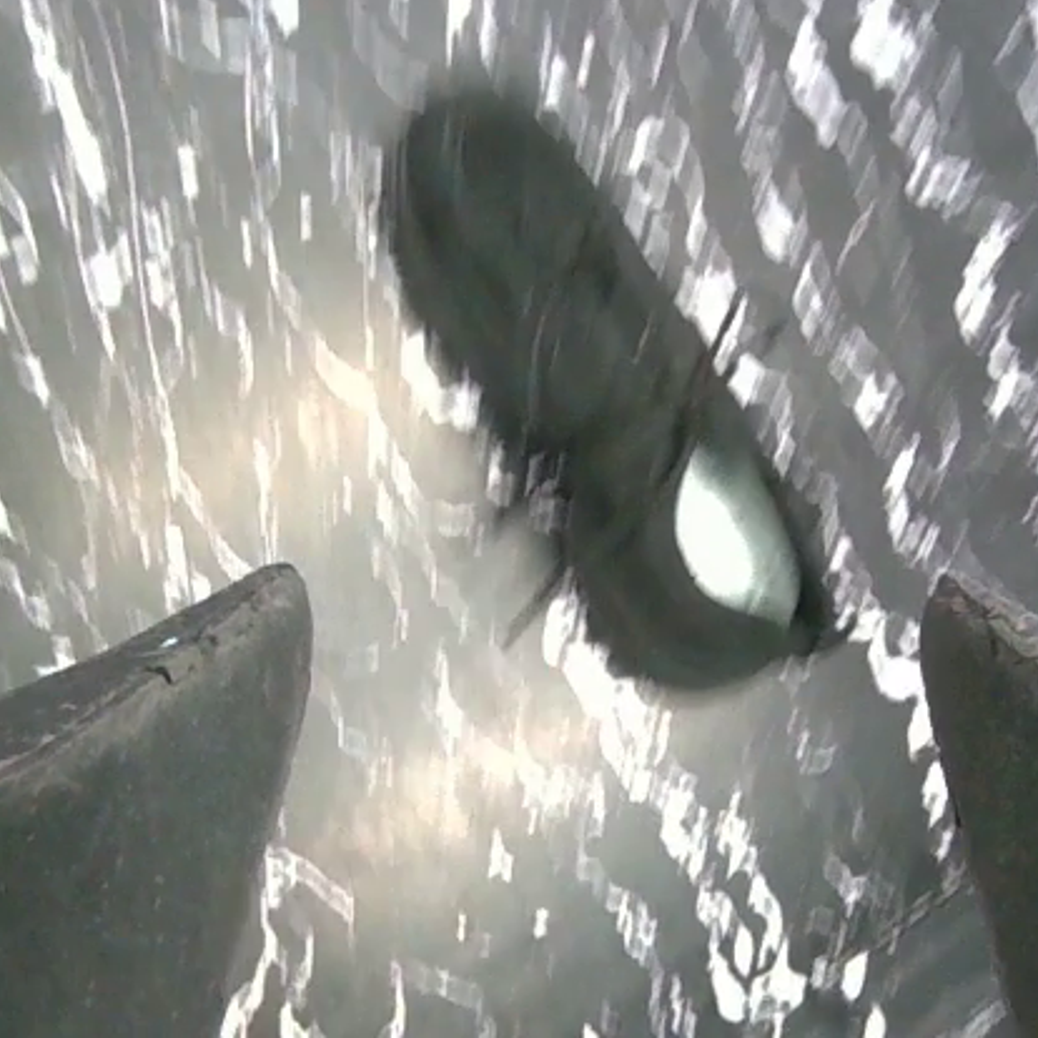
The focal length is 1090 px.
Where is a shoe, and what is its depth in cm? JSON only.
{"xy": [542, 304], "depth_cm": 41.9}
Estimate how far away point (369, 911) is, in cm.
43.8
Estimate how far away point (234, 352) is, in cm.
44.2
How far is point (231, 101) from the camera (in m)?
0.452
